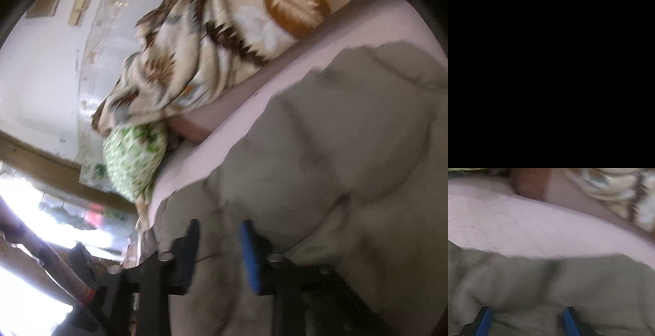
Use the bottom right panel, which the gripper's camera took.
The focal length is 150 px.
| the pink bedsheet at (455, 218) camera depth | 24.1 centimetres |
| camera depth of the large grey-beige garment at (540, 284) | 13.6 centimetres |
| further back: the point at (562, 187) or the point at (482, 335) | the point at (562, 187) |
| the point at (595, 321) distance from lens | 12.4 centimetres |
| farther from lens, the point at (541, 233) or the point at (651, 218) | the point at (651, 218) |
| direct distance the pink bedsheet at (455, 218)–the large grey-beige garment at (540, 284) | 22.5 centimetres |
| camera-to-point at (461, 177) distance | 31.7 centimetres |
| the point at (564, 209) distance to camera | 37.5 centimetres |
